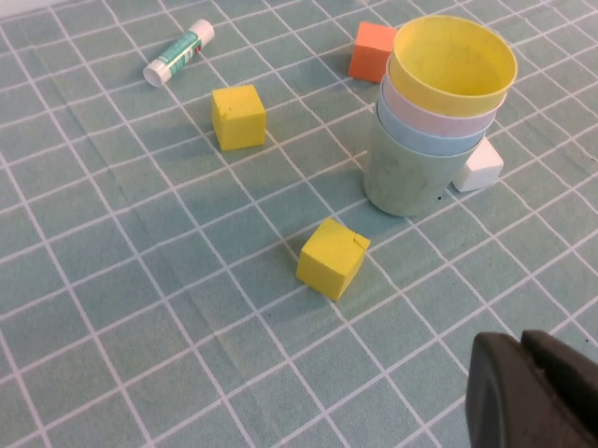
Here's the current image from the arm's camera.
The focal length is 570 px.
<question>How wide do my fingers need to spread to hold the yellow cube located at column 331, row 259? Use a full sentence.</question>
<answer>Measured across, the yellow cube located at column 331, row 259 comes to 3.7 cm.</answer>
